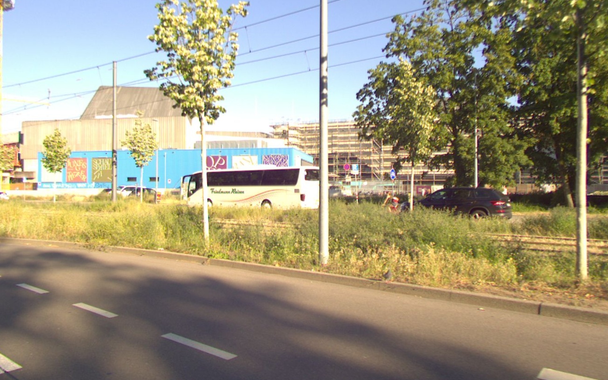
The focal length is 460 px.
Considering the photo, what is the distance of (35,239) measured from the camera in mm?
12713

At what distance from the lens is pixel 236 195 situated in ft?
113

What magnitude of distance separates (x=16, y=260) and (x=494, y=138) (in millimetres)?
26345

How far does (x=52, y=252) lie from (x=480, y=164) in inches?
981

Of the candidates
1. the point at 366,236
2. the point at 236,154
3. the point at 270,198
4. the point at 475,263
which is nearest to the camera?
the point at 475,263

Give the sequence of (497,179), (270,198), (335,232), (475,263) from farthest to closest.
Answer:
(270,198), (497,179), (335,232), (475,263)

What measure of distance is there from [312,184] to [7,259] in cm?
2319

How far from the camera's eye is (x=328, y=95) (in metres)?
8.10

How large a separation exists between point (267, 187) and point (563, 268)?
26274 millimetres

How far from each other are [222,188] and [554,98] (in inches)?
902

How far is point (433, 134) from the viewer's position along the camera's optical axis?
19.0m

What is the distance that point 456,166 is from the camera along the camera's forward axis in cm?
3143

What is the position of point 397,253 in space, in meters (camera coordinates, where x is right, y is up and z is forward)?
(1.57, -1.03, 7.92)

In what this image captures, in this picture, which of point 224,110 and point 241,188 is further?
point 241,188

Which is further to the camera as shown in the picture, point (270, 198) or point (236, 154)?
point (236, 154)

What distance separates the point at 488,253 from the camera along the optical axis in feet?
25.8

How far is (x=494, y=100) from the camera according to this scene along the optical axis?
2879 cm

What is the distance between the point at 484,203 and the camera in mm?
19192

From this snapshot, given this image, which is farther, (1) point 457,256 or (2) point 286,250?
(2) point 286,250

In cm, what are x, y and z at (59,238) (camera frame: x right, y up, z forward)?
(-695, -134, 1285)

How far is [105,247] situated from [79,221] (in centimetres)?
345

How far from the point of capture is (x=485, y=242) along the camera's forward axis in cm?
773

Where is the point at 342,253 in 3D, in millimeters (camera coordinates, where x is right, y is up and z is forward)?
(697, -1149, 8676)
